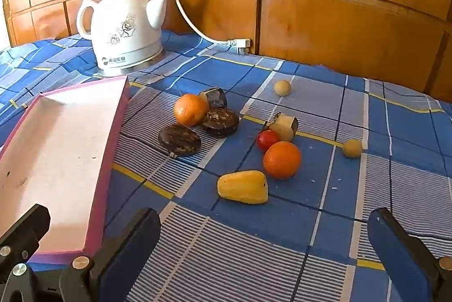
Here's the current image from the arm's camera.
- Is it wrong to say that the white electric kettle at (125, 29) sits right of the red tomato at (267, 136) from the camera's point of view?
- Yes
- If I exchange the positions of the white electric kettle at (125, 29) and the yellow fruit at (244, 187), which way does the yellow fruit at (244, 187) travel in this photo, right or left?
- Left
